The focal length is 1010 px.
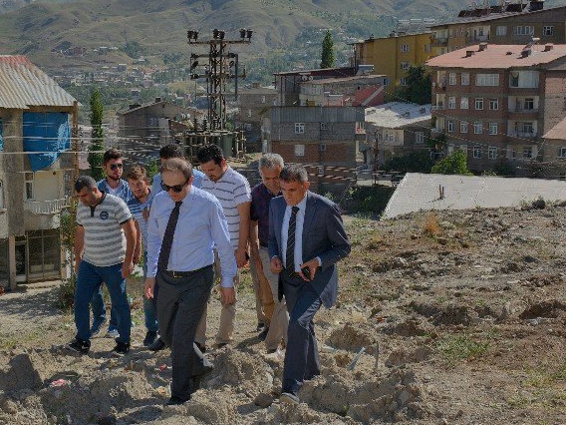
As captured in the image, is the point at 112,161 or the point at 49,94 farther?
the point at 49,94

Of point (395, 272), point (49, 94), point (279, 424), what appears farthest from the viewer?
point (49, 94)

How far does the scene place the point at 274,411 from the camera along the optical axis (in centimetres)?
771

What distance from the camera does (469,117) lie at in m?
74.0

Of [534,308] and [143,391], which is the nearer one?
[143,391]

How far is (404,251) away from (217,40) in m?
27.3

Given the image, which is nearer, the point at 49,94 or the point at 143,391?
the point at 143,391

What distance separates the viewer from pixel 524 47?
247ft

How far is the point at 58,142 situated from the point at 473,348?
3455 cm

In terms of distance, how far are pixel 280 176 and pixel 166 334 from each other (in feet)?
5.32

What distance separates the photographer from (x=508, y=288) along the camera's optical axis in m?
12.8

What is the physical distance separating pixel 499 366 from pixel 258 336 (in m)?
2.47

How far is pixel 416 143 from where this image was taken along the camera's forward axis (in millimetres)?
77860

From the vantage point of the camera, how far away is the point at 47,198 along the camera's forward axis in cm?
4349

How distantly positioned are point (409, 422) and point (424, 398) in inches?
12.9

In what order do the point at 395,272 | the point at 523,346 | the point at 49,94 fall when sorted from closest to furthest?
the point at 523,346 < the point at 395,272 < the point at 49,94

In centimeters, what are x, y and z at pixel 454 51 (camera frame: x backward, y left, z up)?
(-8054, -1358, 1275)

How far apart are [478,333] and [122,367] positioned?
363 cm

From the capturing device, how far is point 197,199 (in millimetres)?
8183

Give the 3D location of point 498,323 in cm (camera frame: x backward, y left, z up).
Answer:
(-1074, -226, -116)

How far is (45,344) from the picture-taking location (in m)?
10.1

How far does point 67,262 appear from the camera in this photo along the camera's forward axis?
36693 millimetres

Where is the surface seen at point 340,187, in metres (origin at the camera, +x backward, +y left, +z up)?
(-68.62, -3.87, 1.73)
